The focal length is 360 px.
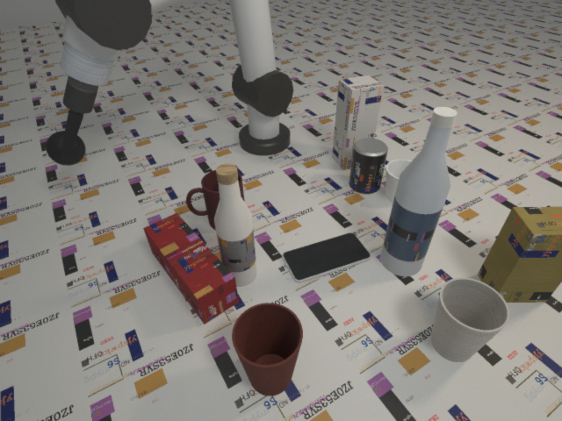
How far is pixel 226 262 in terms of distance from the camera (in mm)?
612

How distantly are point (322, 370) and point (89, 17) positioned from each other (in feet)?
1.986

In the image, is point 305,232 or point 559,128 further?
point 559,128

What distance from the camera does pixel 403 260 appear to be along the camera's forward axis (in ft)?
2.075

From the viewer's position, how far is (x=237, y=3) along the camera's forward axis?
75.3 centimetres

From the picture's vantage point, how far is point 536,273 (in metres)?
0.560

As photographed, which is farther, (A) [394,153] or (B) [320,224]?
(A) [394,153]

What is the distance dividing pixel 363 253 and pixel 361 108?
33.8cm

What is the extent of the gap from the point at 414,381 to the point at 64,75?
1.608 metres

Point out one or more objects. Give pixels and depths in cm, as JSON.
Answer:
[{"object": "box", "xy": [192, 267], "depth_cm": 58.9}, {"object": "cup", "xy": [268, 345], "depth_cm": 53.3}, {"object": "bottle", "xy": [234, 228], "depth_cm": 55.5}]

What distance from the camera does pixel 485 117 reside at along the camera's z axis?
1.117 metres

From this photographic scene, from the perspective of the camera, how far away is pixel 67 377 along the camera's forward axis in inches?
20.75

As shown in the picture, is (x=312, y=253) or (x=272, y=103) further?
(x=272, y=103)

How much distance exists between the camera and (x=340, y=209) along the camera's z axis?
0.802 metres

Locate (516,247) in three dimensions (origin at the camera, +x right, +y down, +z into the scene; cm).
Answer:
(35.4, 5.6, 54.4)

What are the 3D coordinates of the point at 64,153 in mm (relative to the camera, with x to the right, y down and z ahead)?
(-398, -104, 668)

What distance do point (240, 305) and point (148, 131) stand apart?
0.700 meters

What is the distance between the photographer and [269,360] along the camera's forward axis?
538mm
